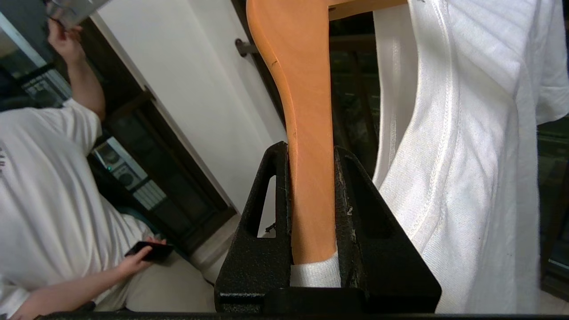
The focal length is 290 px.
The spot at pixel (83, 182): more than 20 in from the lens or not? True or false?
true
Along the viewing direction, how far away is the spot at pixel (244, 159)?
60.4 in
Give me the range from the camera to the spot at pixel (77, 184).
34.5 in
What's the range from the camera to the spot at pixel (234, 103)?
55.2 in
